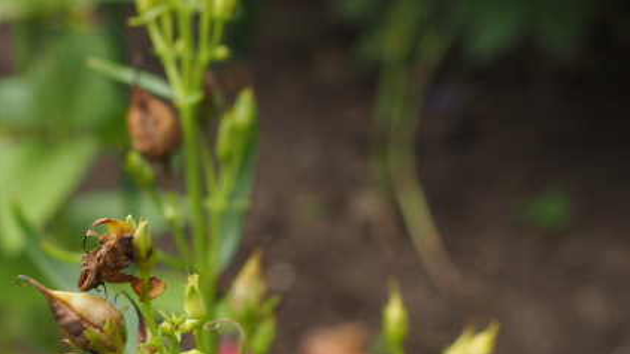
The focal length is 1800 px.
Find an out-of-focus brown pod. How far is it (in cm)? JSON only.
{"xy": [153, 126], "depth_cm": 25.3}
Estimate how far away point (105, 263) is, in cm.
19.9
